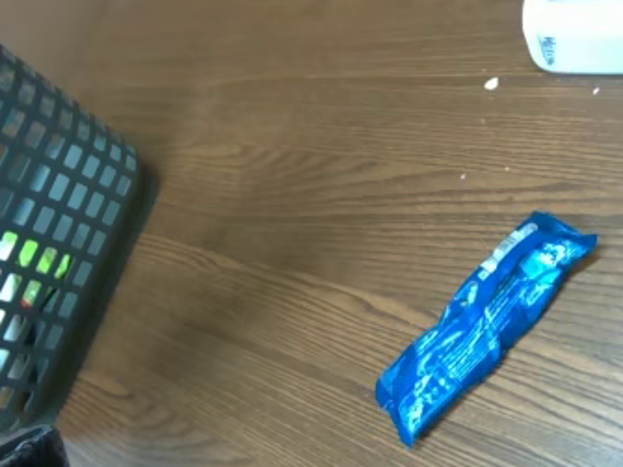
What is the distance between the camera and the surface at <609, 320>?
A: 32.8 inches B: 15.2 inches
B

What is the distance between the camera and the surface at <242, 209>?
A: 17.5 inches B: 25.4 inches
B

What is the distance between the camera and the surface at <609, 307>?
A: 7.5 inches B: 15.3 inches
B

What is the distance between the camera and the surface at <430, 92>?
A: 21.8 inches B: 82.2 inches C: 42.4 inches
A

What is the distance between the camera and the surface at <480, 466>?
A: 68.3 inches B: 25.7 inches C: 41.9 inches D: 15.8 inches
D

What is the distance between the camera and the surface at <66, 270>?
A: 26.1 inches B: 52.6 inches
A

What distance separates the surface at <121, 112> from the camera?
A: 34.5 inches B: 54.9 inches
A

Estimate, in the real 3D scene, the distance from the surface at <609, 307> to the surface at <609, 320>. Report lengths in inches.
0.4 inches.

